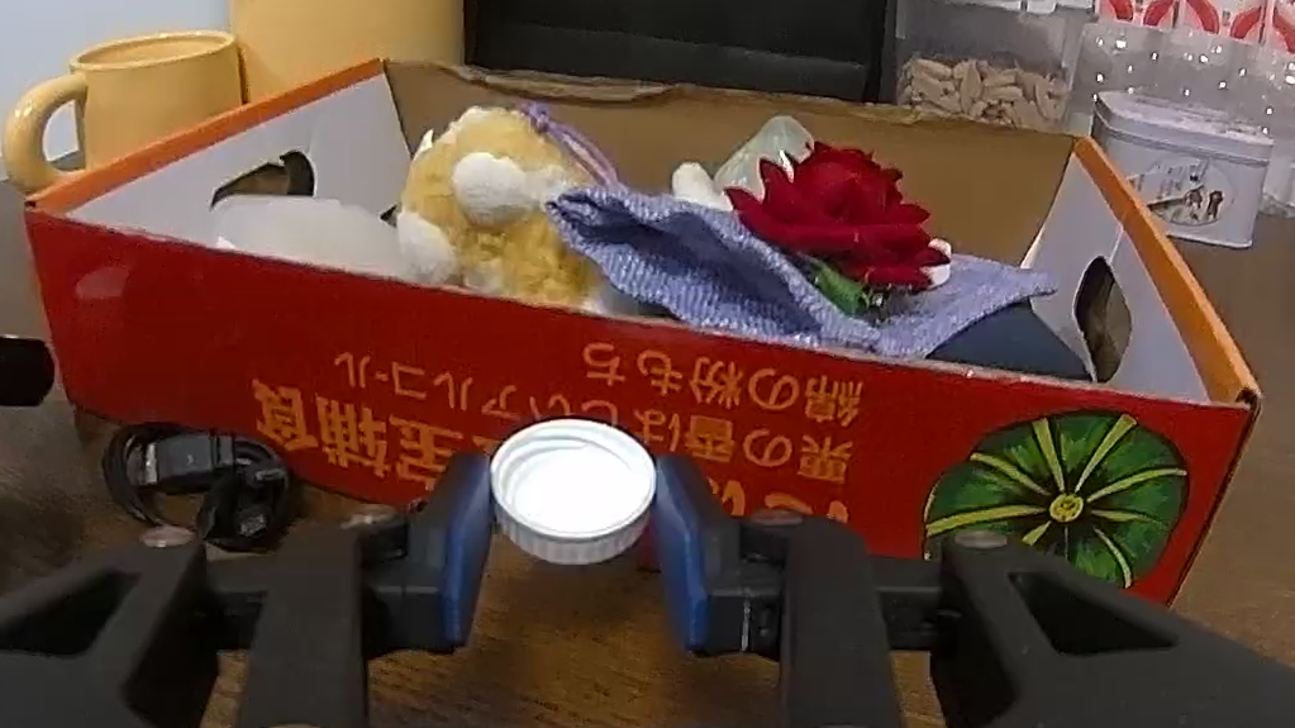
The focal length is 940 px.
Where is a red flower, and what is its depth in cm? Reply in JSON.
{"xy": [834, 210], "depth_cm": 23.5}
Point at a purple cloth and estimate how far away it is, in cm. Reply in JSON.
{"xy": [680, 256], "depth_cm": 22.1}
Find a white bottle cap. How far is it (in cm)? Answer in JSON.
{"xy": [574, 485], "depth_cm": 13.3}
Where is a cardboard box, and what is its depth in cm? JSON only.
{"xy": [370, 381], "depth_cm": 22.1}
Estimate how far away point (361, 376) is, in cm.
22.2
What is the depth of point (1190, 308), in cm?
20.1
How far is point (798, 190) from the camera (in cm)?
24.1
